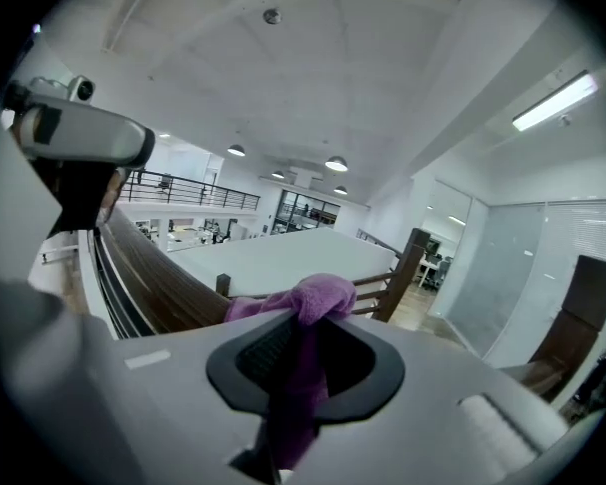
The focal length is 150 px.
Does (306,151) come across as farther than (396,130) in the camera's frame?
Yes

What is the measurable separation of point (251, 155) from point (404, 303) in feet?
25.27

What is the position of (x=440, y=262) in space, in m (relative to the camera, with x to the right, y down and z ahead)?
(3.837, 0.603, 3.264)

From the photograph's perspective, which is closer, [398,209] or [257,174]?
[398,209]

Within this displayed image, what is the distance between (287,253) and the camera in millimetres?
1690

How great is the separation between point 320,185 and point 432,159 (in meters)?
6.01

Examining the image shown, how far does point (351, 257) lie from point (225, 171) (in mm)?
6347

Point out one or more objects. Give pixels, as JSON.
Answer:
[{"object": "purple cloth", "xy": [323, 294]}]

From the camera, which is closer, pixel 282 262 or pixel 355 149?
pixel 282 262

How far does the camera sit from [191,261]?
7.463 ft

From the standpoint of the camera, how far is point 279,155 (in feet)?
21.08

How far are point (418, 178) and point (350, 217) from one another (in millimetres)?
4978

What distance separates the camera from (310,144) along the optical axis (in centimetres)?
460.8

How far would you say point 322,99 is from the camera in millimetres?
2426

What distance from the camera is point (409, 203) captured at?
2037 mm

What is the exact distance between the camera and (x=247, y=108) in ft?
10.76

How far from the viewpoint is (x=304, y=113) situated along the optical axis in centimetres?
308.2

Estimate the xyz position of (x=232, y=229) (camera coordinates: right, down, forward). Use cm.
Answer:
(-429.9, -76.9, 869.8)
